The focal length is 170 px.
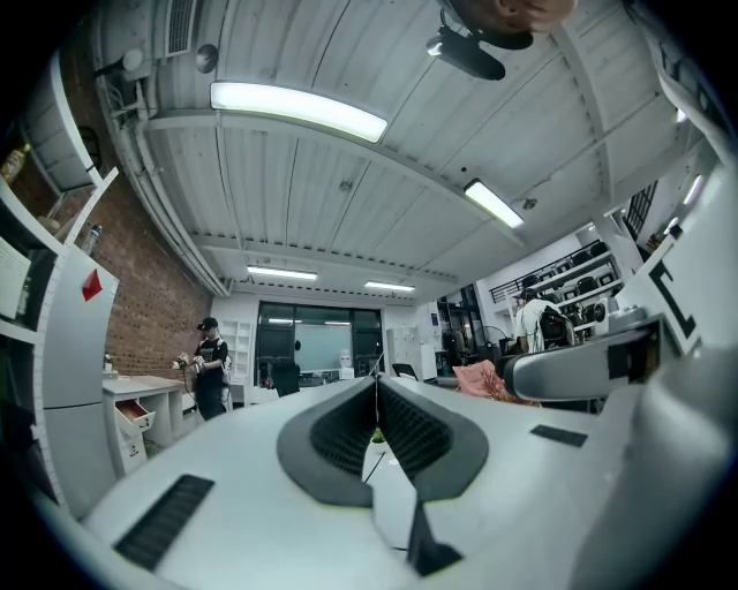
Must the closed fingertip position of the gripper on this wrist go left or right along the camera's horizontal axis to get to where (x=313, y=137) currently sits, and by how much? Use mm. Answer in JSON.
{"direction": "left", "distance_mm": 472}

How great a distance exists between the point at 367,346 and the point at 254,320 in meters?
2.999

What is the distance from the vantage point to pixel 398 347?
4.605 metres

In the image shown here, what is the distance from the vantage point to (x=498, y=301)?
5.601 m

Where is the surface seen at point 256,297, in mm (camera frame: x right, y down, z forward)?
(-2838, 99, 3782)

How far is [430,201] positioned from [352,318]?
3688 millimetres

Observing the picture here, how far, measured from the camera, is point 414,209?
2148 millimetres

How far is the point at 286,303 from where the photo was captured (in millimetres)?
4242

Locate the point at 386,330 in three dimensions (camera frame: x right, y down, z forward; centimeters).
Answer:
(38.8, 103.2, 485.2)

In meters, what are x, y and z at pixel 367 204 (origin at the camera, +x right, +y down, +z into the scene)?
(-0.074, -1.124, 2.044)

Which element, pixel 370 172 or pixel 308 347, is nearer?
pixel 370 172

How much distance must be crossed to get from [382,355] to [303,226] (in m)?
3.860

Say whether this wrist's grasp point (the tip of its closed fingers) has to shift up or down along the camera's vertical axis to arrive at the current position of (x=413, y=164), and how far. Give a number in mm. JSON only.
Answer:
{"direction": "up", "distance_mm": 1323}

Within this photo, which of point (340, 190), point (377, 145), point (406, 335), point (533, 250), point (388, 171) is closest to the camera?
point (377, 145)

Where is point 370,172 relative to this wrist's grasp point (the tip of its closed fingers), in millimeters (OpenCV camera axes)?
(-34, -1344, 1515)

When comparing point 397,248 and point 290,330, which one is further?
point 290,330

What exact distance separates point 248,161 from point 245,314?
336.9cm

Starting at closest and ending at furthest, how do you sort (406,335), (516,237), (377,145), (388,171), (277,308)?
(377,145) → (388,171) → (516,237) → (277,308) → (406,335)

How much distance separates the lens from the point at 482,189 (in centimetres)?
142.7

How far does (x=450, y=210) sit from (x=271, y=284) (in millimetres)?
4085

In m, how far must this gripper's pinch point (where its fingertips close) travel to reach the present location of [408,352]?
4.919

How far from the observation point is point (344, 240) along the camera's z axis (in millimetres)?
2685

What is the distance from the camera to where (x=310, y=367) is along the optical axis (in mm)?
4071

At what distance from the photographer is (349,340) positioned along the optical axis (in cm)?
470.0

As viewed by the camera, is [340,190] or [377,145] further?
[340,190]

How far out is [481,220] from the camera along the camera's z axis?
232.1 centimetres

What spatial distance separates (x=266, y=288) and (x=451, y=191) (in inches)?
167.79
